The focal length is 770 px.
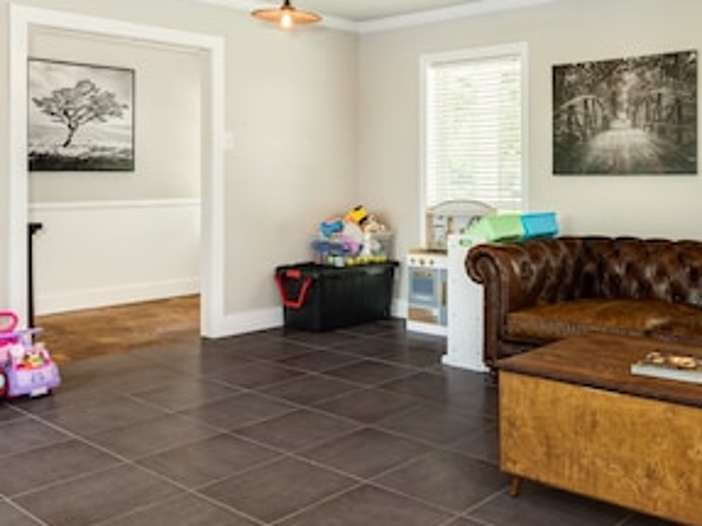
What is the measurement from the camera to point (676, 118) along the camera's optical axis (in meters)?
4.77

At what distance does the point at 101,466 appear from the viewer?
3682mm

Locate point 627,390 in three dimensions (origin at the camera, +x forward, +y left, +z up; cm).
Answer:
(262, -96, -44)

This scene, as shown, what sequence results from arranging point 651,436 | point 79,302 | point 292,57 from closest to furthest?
point 651,436 < point 292,57 < point 79,302

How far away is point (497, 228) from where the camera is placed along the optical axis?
5.04 meters

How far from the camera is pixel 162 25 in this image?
561cm

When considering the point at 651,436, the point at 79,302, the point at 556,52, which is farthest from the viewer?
the point at 79,302

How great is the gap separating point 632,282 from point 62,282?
5.24m

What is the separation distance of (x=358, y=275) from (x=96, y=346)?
6.57ft

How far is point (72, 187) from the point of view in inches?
298

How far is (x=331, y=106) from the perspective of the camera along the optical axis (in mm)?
6753

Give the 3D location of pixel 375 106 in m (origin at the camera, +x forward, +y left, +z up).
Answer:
(6.80, -0.23, 1.40)

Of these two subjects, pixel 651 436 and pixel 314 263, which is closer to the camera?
pixel 651 436

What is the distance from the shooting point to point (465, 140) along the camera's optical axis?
6.19 m

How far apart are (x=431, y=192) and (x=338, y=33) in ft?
5.46

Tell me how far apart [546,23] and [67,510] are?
4.30m

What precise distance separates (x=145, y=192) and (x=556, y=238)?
4548 millimetres

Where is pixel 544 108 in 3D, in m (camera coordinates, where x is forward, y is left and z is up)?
(5.55, -1.45, 1.15)

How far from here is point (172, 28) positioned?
18.6 ft

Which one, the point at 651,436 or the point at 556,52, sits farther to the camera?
the point at 556,52

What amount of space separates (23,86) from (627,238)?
3954 millimetres

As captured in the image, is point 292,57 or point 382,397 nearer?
point 382,397

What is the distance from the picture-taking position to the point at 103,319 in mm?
7257
